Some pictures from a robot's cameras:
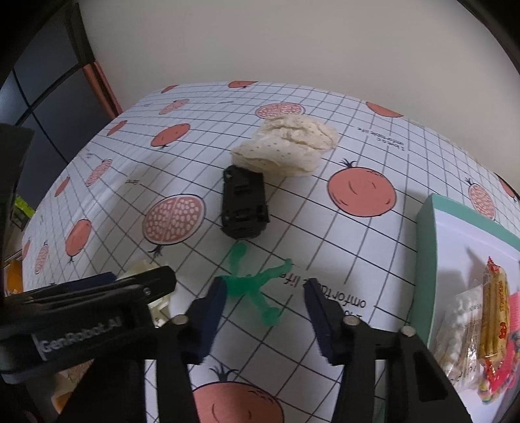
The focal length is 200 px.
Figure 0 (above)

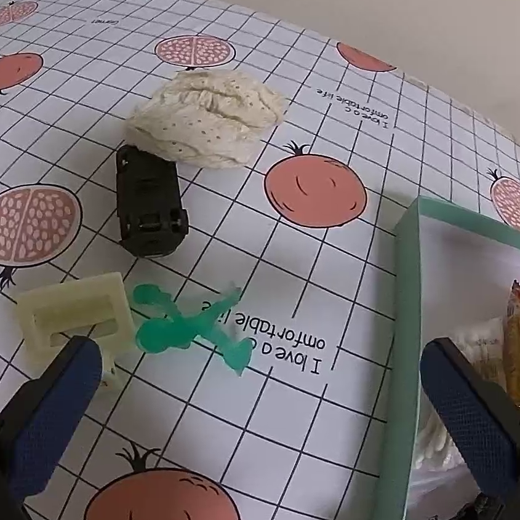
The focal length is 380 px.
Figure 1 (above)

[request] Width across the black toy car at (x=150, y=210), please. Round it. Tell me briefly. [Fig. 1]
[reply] 3 cm
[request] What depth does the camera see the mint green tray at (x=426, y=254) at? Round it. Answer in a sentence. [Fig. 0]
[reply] It's about 11 cm away.
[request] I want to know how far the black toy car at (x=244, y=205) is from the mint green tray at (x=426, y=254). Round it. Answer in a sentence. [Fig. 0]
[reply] I'd say 14 cm.
